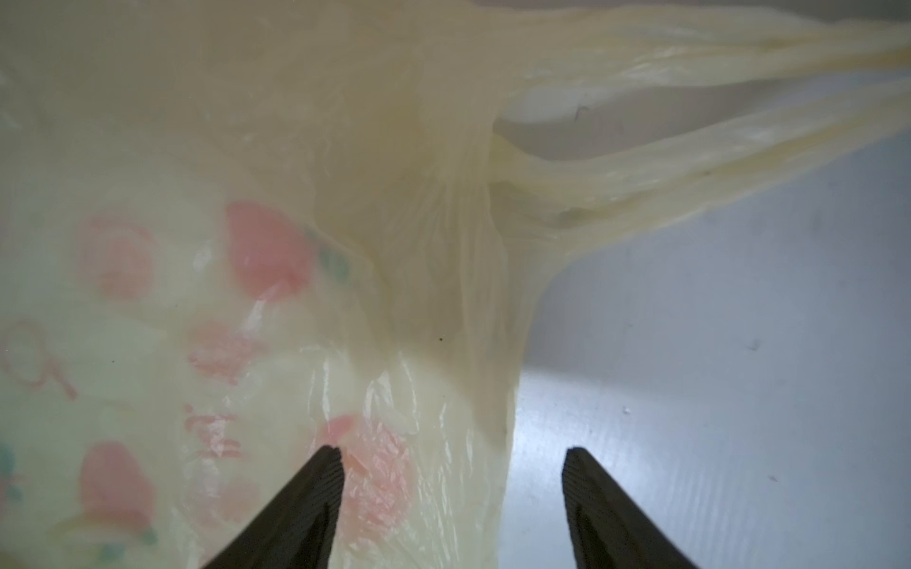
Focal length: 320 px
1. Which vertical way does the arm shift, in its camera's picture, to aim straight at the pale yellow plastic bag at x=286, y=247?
up
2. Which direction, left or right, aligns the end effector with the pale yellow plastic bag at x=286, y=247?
left
